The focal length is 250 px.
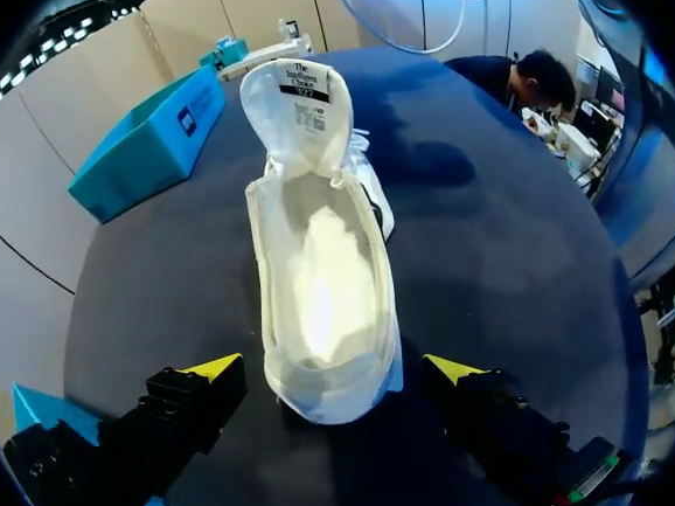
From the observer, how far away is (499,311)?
18.5 centimetres

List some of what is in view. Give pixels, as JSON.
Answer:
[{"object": "shoe", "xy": [319, 296]}]

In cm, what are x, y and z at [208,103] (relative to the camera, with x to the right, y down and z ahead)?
(-30.3, -36.1, 45.0)

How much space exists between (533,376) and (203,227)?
40.7 cm

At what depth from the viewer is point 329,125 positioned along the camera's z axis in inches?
5.53

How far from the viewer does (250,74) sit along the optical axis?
114 mm

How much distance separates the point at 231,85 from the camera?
65.8 cm

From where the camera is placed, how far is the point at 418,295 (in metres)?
0.207

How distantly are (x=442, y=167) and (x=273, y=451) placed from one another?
14.12 inches

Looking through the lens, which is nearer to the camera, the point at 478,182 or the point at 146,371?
the point at 146,371

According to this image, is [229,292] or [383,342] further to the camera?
[229,292]

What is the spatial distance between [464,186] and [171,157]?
0.440 m

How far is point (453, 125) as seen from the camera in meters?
0.336

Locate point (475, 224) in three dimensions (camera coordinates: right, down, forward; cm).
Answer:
(14.8, -3.2, 23.5)

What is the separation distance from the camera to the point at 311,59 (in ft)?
2.211

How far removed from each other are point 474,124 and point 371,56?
1.675ft

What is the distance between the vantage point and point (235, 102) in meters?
0.537

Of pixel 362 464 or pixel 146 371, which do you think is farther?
pixel 146 371
